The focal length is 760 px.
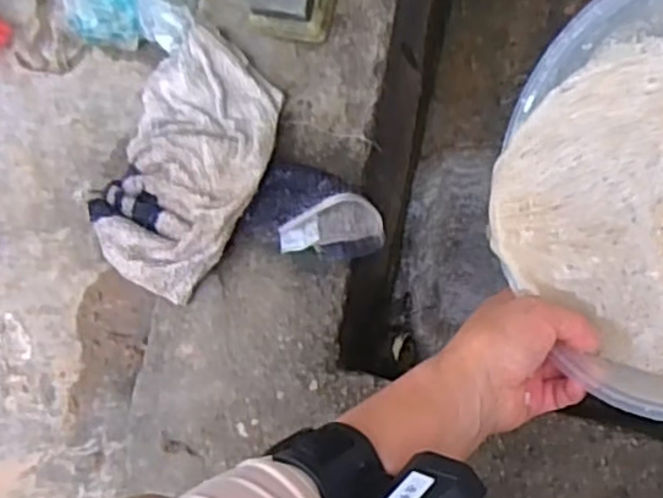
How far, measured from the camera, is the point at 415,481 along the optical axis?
1.021ft

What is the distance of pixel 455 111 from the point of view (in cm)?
69.2

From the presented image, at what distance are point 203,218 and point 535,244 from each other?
0.23 metres

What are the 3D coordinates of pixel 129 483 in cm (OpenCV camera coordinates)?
(-15.6, 18.5, 59.8)

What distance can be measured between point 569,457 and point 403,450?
216 mm

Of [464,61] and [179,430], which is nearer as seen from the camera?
[179,430]

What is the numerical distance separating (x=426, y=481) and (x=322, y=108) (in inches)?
13.43

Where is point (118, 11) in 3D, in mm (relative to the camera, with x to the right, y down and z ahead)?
(-169, -188, 675)

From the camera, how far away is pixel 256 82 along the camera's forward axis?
0.59 metres

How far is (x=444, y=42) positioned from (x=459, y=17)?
0.03 m

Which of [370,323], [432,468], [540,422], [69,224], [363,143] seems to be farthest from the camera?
[69,224]

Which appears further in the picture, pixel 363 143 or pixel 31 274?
pixel 31 274

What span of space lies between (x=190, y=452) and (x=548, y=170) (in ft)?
1.11

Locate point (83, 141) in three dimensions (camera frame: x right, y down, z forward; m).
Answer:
(-0.212, -0.089, 0.714)

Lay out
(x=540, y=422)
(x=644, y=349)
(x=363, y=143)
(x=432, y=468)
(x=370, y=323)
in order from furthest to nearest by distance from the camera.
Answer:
(x=370, y=323) > (x=363, y=143) > (x=540, y=422) > (x=644, y=349) > (x=432, y=468)

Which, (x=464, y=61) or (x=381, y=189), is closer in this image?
(x=381, y=189)

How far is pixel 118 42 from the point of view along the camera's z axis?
2.272ft

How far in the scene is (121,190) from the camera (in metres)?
0.59

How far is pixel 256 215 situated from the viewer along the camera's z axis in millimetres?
575

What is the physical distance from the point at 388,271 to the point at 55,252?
0.29 metres

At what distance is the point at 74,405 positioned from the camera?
2.253ft

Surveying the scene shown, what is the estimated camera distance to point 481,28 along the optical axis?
692 millimetres

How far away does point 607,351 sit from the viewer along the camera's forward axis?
1.384 ft
